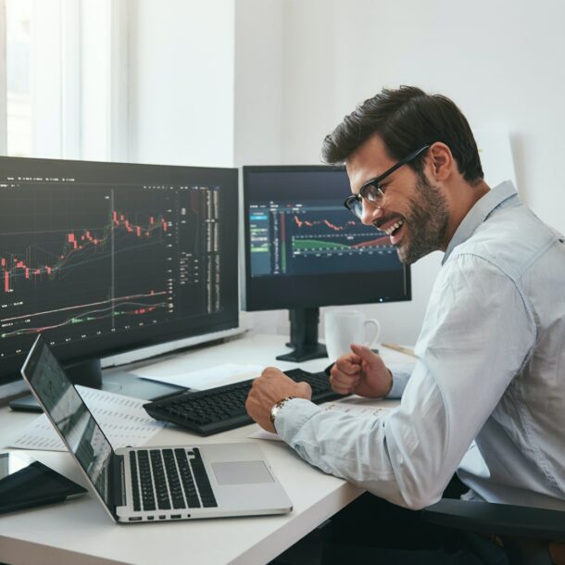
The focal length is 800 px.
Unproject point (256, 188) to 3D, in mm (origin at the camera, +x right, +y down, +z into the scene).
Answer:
(-66, -236, 2004)

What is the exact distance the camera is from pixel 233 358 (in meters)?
2.04

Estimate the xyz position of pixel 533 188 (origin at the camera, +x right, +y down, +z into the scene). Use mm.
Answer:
(722, -270, 2297)

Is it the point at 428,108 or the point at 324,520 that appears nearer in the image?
the point at 324,520

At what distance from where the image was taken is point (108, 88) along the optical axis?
2.37 meters

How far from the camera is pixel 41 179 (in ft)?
4.78

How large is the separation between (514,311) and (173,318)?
871 millimetres

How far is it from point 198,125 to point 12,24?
0.57m

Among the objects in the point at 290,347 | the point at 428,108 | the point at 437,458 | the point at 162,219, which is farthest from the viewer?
the point at 290,347

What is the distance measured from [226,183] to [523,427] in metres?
0.96

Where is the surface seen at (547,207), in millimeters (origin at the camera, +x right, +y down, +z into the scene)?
(759, -216, 2287)

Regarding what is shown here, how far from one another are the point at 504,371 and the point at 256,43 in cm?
158

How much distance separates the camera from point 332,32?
254 cm

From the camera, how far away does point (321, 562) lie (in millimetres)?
1439

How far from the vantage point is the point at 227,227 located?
1.90 m

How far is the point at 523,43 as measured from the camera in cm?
227

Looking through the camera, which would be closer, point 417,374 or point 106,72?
point 417,374

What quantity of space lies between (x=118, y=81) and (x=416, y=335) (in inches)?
47.3

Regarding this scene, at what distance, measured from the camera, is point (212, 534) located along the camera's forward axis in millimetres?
995

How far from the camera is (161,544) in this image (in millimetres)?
967

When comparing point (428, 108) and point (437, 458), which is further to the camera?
point (428, 108)

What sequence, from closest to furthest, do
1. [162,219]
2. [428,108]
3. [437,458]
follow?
1. [437,458]
2. [428,108]
3. [162,219]

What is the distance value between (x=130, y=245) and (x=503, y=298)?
0.83 meters
